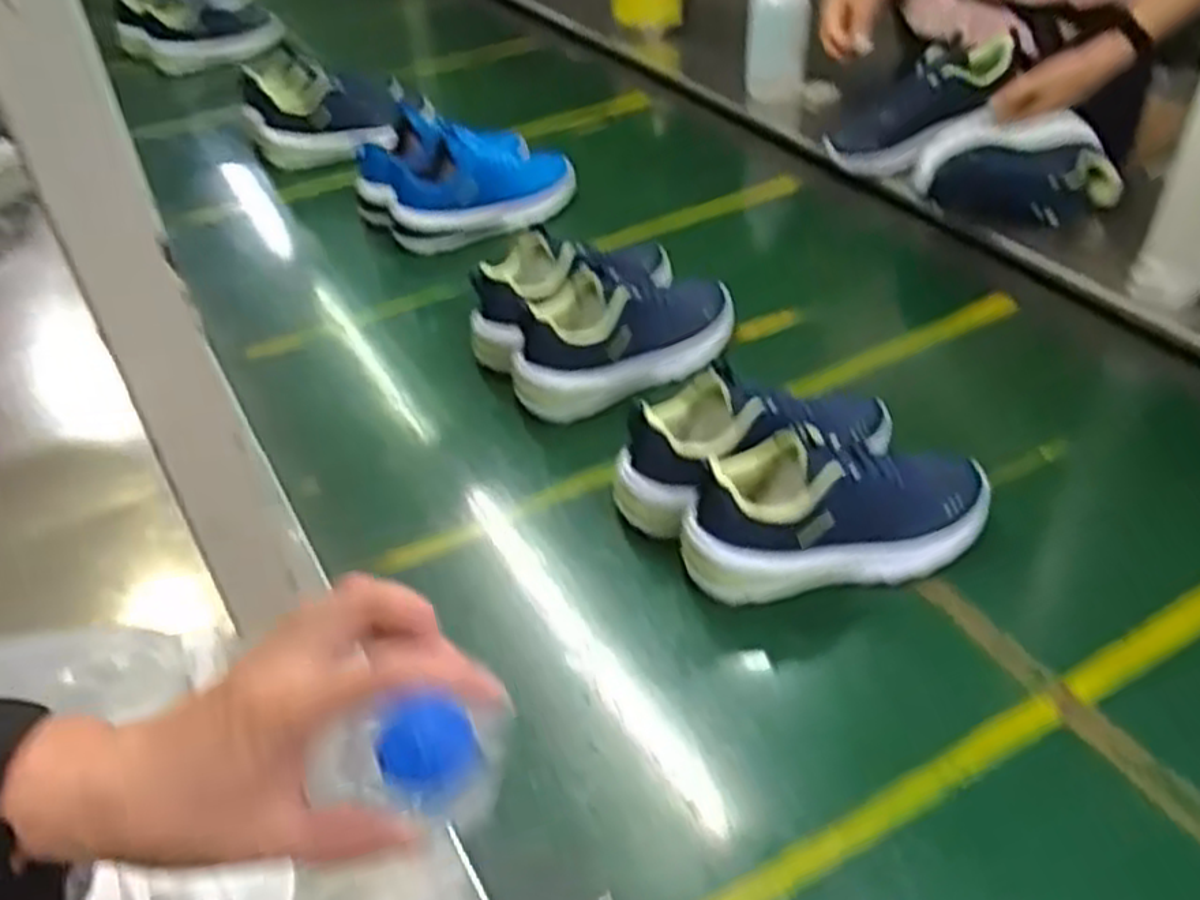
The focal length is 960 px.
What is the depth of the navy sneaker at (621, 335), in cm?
85.4
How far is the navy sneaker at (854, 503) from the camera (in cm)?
67.7
